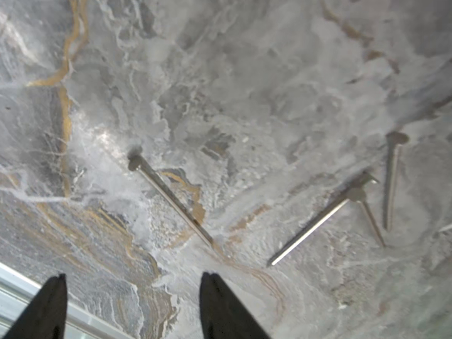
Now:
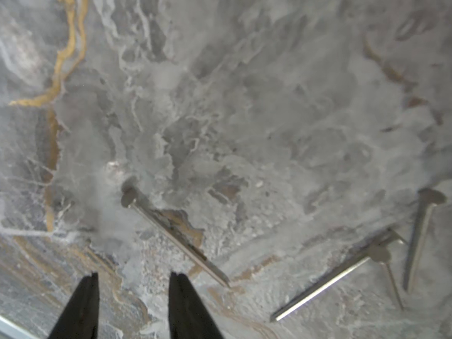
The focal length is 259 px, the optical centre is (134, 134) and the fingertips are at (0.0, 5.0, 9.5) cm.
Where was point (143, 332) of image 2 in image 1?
[154, 285]
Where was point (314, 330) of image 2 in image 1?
[308, 272]
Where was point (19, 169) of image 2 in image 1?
[38, 142]
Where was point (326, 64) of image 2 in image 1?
[292, 28]
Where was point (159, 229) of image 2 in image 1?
[160, 191]
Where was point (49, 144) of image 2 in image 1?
[62, 118]
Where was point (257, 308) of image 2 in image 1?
[254, 255]
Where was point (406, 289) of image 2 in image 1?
[386, 228]
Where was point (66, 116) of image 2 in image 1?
[75, 92]
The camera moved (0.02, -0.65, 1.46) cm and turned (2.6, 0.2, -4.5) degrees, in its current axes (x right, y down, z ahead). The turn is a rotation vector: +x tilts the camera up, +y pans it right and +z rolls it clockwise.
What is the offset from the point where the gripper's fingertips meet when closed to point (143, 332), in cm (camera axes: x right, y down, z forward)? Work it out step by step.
Match in image 1: (154, 285)
Lens distortion: small
With the camera's turn undone = (154, 285) rotated by (-2.6, -0.2, 4.5) degrees = (141, 302)
Shift in y = 302 − 332 = -30 px
Pixels from centre = 302 − 134 = 168 px
Depth = (focal length × move down − pixels from centre × move ahead) ÷ shift = (259 × (-0.65) − 168 × 1.46) ÷ (-30) = (-168.35 − 245.28) ÷ (-30) = -413.63 ÷ (-30) = 13.8 cm
Right of the camera ≈ 0.5 cm
Down from the camera ≈ 9.9 cm
From the fingertips = (right, down, depth) − fingertips = (0.5, 9.9, 13.8) − (0.0, 5.0, 9.5) = (0.5, 4.9, 4.3) cm
Between the fingers? no
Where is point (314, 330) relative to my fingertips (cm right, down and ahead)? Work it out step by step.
Match in image 1: (308, 272)
Lens distortion: small, but non-square pixels can throw off triangulation
Depth by eye ≈ 15.7 cm
Right of the camera ≈ 11.0 cm
Down from the camera ≈ 11.1 cm
From the fingertips = (right, down, depth) − fingertips = (11.0, 11.1, 15.7) − (0.0, 5.0, 9.5) = (11.0, 6.1, 6.2) cm
Between the fingers? no
